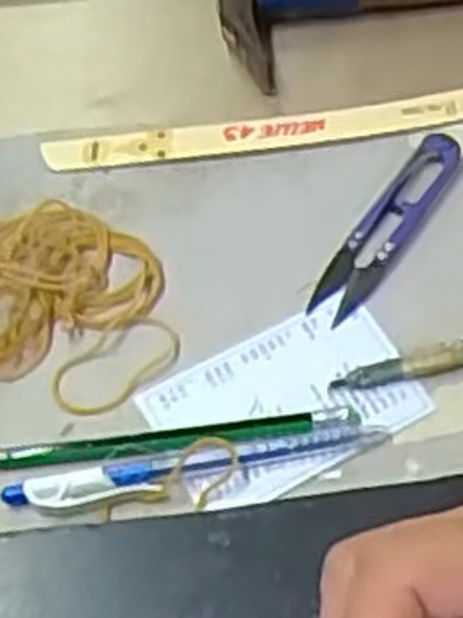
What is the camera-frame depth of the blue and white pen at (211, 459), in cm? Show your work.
Edges: (4, 503), (380, 427)
True span parallel to the image plane ≈ 13.9 cm
Span in the image = sqrt((380 - 4)^2 + (503 - 427)^2) = 384 px
Focal length ≈ 1110 px
Depth = focal length * true span / span in the image = 1110 * 13.9 / 384 = 40.2 cm
